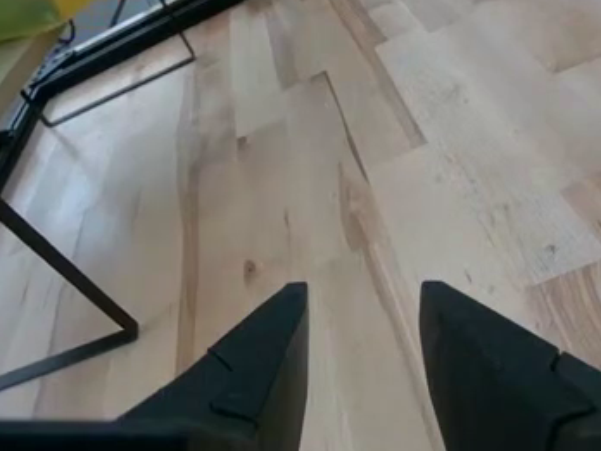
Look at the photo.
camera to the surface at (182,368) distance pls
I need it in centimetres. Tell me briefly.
It's 30.0 centimetres away.
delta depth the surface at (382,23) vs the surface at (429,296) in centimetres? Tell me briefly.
38.9 centimetres, approximately.
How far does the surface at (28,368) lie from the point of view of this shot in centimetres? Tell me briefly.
35.9 centimetres.
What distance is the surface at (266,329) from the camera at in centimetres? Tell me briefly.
Roughly 8.3 centimetres.
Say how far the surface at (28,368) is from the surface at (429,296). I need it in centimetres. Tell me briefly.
I'd say 33.2 centimetres.
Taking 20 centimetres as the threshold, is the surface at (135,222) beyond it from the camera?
Yes
